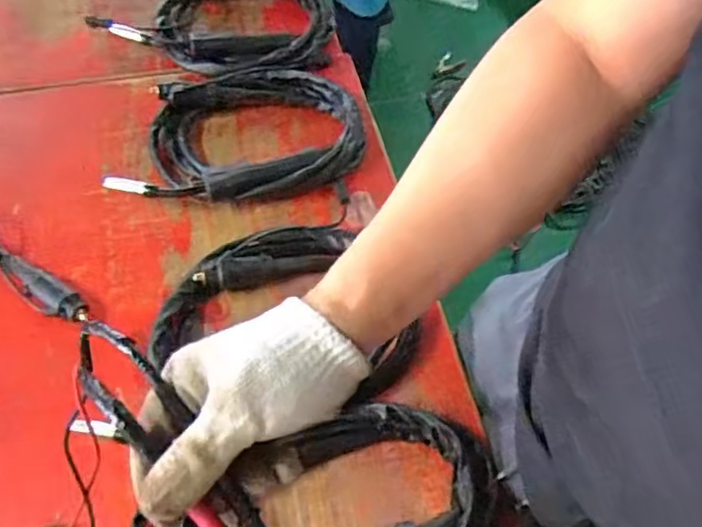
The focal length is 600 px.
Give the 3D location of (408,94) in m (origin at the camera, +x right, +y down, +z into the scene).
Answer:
(0.199, -0.584, 2.087)

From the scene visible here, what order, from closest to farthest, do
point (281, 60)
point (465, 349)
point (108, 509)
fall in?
point (108, 509) < point (465, 349) < point (281, 60)

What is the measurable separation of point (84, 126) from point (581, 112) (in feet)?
2.435

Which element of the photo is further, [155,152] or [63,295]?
[155,152]

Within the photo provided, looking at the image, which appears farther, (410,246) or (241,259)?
(241,259)

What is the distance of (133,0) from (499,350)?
85.8 cm

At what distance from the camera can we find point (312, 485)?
1.918 feet

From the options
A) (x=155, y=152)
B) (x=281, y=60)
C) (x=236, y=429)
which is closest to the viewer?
(x=236, y=429)

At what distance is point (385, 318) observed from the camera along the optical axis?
0.347 meters

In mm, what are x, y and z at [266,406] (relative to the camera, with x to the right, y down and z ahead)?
(-44, 74, 308)

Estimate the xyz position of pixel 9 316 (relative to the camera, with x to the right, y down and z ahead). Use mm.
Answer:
(-384, 60, 657)

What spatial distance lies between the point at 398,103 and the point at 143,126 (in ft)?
4.378

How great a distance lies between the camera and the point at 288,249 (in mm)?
706

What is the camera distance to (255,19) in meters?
0.991

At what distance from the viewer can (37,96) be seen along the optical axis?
880 mm

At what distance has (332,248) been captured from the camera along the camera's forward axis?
0.724 m

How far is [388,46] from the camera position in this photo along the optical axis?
6.714 ft

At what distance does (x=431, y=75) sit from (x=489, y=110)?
1.828m

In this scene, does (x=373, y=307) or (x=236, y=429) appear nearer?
(x=236, y=429)

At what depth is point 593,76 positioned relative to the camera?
344mm

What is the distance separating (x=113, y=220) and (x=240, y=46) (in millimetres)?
335

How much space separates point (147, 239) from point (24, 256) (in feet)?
0.471

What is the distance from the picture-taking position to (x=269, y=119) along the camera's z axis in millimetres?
869
